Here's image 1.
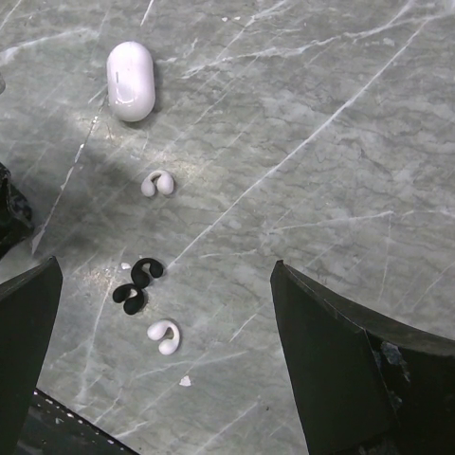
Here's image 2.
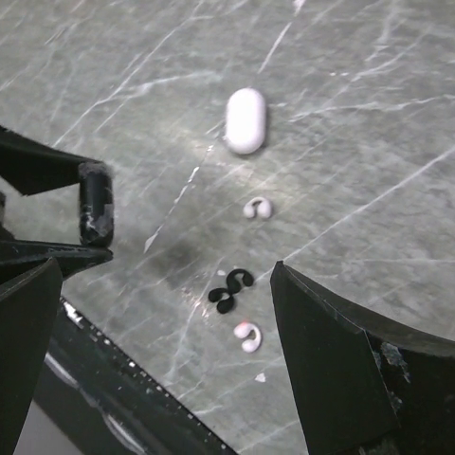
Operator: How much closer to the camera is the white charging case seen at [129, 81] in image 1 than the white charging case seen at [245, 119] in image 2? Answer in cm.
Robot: 6.4
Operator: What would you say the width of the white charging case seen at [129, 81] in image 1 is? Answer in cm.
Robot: 4.0
